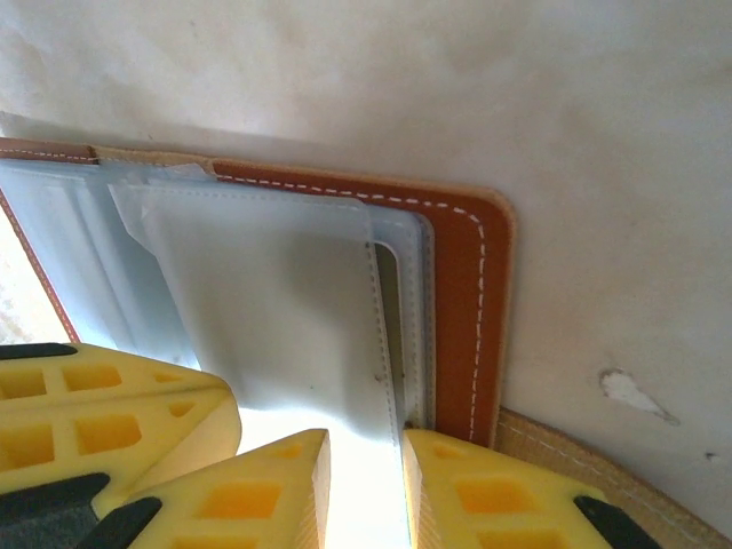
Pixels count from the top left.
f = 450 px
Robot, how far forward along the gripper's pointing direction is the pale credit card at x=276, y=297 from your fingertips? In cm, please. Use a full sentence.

The forward offset of the pale credit card at x=276, y=297 from the gripper's fingertips along the gripper's axis is 1.1 centimetres.

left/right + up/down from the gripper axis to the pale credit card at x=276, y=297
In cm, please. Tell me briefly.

It's 1.9 centimetres to the left and 3.0 centimetres up.

